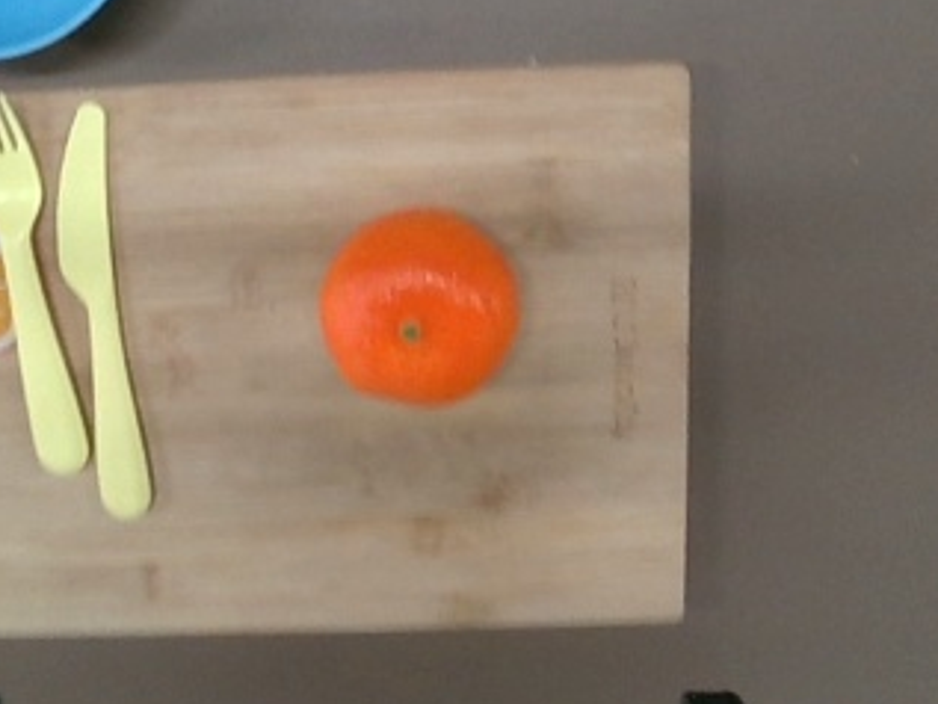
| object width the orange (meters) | 0.073 |
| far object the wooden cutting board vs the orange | wooden cutting board |
